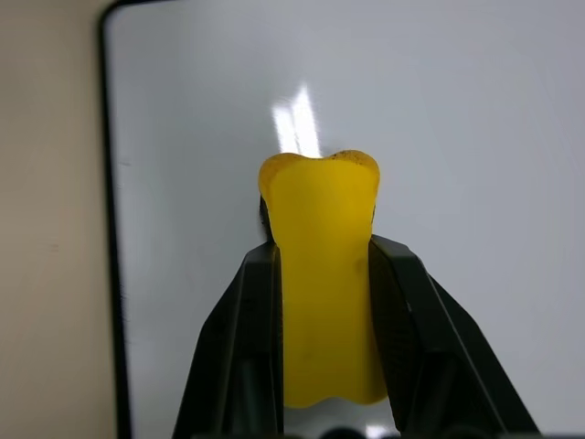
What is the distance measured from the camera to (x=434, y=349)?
0.202 ft

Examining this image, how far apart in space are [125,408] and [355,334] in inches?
3.09

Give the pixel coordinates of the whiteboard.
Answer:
(457, 137)

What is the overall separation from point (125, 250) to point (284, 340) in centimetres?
6.6

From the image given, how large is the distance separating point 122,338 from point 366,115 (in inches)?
4.63

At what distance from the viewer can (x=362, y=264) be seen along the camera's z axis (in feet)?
0.30

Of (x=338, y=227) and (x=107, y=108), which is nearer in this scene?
(x=338, y=227)

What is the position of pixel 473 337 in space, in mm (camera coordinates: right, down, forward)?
(33, 21, 65)

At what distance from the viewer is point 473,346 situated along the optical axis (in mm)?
63

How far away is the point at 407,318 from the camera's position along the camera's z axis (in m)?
0.07

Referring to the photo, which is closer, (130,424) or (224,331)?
(224,331)

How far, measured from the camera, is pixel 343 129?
5.41 inches

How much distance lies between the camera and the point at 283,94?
14.0cm

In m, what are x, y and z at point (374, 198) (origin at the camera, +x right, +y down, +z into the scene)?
(0.024, -0.006, 0.102)

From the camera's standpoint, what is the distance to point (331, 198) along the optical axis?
3.68 inches

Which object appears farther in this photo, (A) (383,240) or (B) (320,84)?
(B) (320,84)

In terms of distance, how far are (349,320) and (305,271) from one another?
16 mm

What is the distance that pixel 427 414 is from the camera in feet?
0.22
